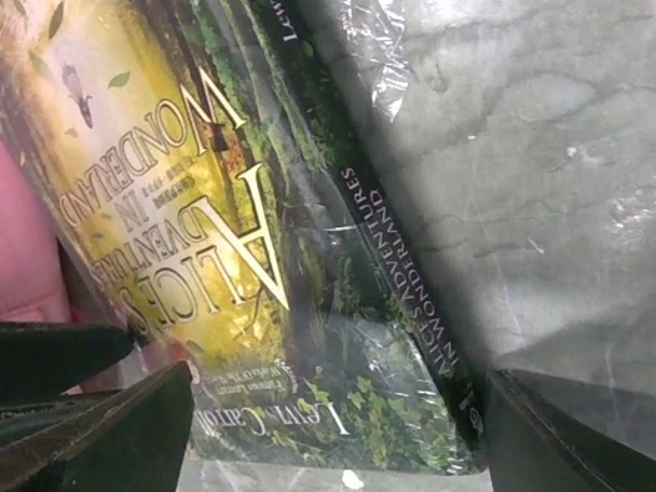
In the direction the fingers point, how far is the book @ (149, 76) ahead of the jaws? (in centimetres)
6.2
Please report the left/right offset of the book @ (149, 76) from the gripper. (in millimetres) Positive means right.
-46
